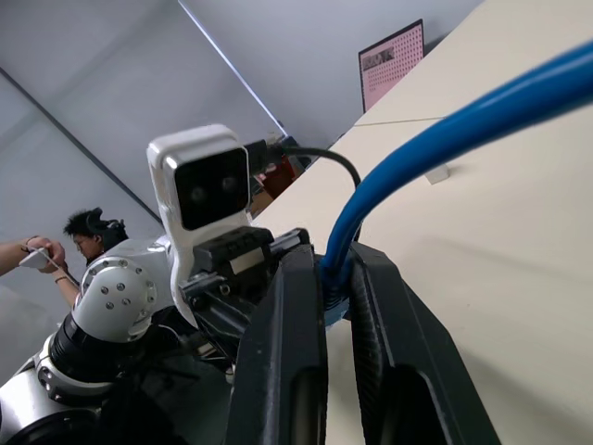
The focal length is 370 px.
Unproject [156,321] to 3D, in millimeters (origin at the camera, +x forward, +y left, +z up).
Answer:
(278, 104, -76)

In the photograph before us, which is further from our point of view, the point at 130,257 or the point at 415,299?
the point at 130,257

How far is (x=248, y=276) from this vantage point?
180mm

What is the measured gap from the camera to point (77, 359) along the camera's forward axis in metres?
0.265

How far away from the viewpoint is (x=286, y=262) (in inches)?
3.17

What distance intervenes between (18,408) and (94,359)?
0.065m

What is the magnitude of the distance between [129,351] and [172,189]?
174mm

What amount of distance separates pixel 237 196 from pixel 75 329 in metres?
0.170

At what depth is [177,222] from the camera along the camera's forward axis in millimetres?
179

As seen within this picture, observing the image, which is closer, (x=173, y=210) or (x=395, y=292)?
(x=395, y=292)

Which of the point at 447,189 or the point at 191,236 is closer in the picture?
the point at 191,236

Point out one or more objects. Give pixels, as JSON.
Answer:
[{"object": "person", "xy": [82, 228]}]

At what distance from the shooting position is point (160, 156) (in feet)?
0.558

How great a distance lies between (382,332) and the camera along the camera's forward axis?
0.207 ft

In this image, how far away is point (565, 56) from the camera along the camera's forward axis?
0.130 feet

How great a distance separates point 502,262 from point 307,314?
21.2cm

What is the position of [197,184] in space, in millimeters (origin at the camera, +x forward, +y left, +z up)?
(176, 45, 18)

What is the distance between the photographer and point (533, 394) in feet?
0.548
